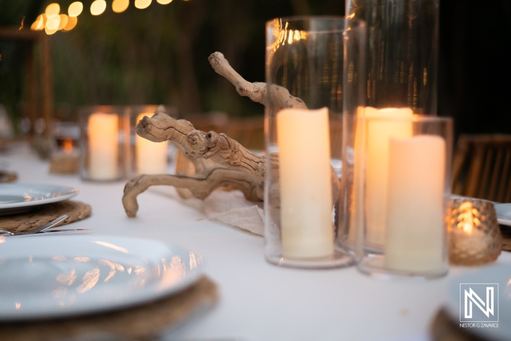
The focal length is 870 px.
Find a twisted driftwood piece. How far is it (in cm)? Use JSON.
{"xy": [213, 150], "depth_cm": 98.0}
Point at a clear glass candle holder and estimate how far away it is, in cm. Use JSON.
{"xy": [308, 134], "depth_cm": 81.3}
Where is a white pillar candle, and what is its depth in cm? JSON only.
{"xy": [305, 183], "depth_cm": 81.7}
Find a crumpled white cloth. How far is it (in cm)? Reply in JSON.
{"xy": [225, 208], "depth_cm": 110.4}
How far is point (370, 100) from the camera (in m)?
0.910
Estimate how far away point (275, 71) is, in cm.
82.9
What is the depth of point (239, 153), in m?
1.018
